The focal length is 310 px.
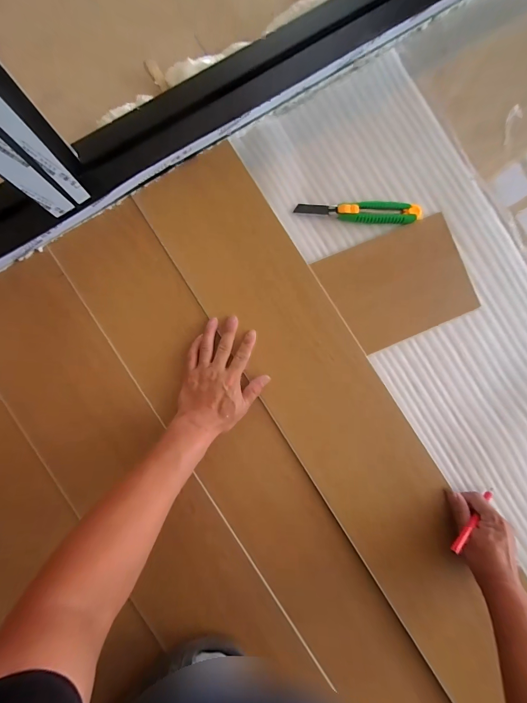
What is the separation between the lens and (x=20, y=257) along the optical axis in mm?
489

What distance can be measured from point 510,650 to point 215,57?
35.86 inches

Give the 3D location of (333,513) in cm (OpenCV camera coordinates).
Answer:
(11.4, 26.3, 50.7)

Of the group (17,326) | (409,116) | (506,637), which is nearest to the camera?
(506,637)

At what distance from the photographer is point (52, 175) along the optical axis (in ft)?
1.285

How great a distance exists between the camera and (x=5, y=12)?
0.476m

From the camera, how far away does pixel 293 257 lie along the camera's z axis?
52.1 centimetres

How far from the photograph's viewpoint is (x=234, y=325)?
494mm

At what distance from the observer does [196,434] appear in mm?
434

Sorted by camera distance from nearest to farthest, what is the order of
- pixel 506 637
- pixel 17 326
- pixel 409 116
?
pixel 506 637 < pixel 17 326 < pixel 409 116

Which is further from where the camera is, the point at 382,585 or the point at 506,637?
the point at 382,585

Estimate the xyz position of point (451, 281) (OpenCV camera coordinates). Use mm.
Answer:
(319, -118, 532)

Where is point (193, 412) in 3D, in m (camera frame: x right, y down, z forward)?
(-0.105, 0.091, 0.467)

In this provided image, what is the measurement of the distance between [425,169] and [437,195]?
53mm

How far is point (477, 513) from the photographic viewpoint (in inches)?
18.82

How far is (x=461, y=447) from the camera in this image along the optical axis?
535mm

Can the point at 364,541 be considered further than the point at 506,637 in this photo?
Yes

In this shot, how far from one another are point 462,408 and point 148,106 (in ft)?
2.306

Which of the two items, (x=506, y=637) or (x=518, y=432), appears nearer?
(x=506, y=637)

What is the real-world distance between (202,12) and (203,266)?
1.347ft

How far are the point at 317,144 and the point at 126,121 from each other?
1.000 feet

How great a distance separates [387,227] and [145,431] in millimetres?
526

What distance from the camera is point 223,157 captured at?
1.688 ft
